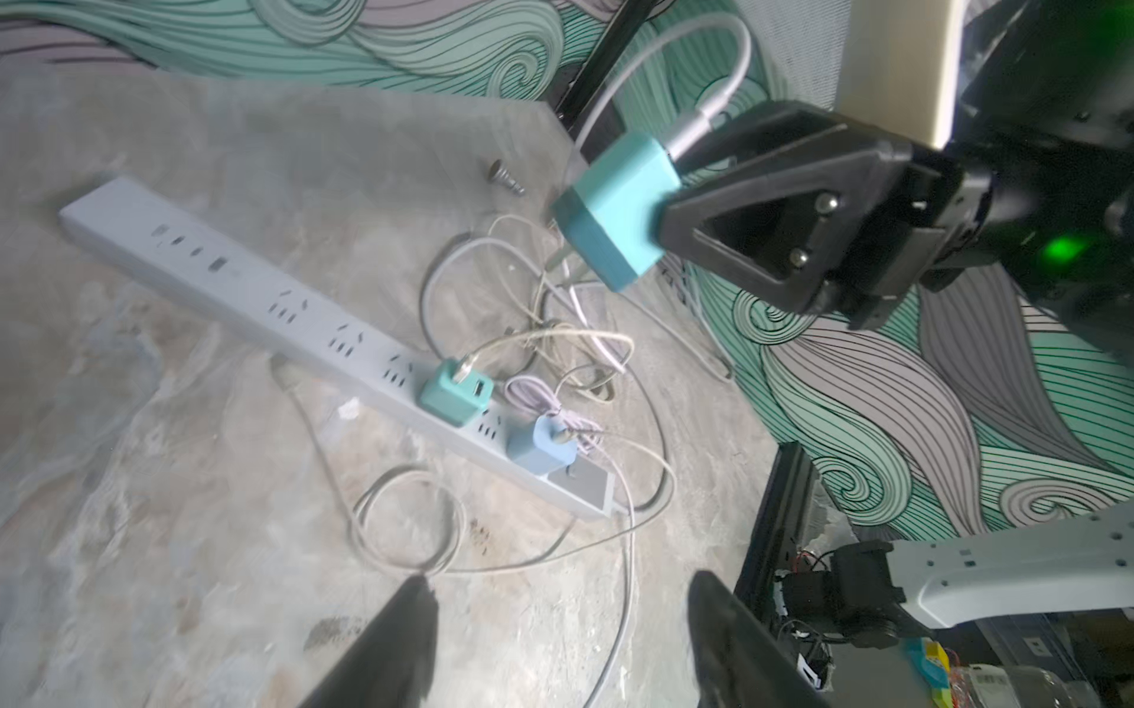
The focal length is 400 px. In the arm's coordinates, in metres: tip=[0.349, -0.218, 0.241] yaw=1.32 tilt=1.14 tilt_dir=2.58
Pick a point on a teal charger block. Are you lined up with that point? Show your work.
Teal charger block: at (608, 207)
Spot straight below the gripper: (360, 620)
Offset right in the picture ~ 0.009 m
Offset up in the picture ~ 0.116 m
Picture right, in the arm's axes = (cos(yaw), sin(yaw)) = (cos(1.32), sin(1.32)) = (0.248, 0.969)
Picture up, in the arm's axes = (-sin(yaw), cos(yaw)) = (-0.969, 0.248)
Move = offset right * picture right + offset up * picture up = 0.009 * (0.248, 0.969) + 0.116 * (-0.969, 0.248) = (-0.110, 0.037) m
Goal = tip + move = (0.349, -0.218) + (-0.110, 0.037) = (0.239, -0.181) m
Distance to move = sqrt((-0.110)**2 + 0.037**2) = 0.116 m
Lined up (within 0.02 m)? 0.116 >= 0.02, so no
